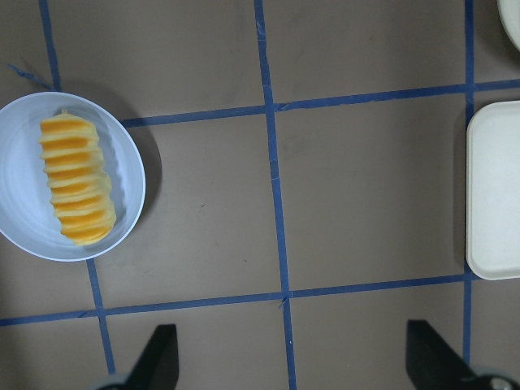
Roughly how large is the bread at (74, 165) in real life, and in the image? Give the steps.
Actual size ≈ 15.2 cm
Endpoints: (63, 112), (92, 243)
Size in the image = √((92 − 63)² + (243 − 112)²) = 134 px
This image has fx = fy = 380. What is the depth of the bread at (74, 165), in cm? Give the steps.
Distance from the camera = focal length × actual size / size in the image = 380 × 15.2 / 134 = 43.1 cm
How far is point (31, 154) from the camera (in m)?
0.459
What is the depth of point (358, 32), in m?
0.433
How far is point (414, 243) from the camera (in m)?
0.482
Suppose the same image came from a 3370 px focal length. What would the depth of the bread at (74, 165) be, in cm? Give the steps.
Distance from the camera = focal length × actual size / size in the image = 3370 × 15.2 / 134 = 382.3 cm
